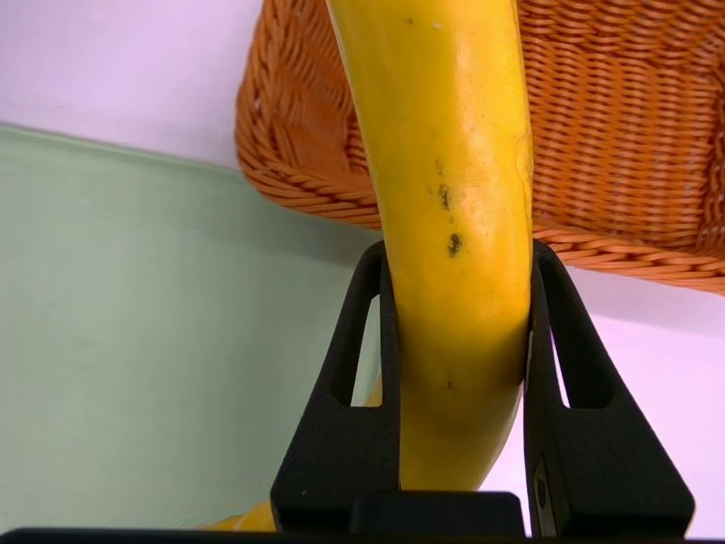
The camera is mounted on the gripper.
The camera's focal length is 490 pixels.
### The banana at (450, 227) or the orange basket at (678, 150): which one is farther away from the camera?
The orange basket.

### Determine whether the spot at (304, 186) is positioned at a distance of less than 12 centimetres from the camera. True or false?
False.

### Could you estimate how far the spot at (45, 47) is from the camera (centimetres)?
32.4 centimetres.

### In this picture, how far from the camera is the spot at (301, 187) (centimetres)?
21.1 centimetres.

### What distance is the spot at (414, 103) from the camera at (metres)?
0.078 metres.

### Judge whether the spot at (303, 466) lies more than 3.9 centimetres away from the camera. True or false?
True.

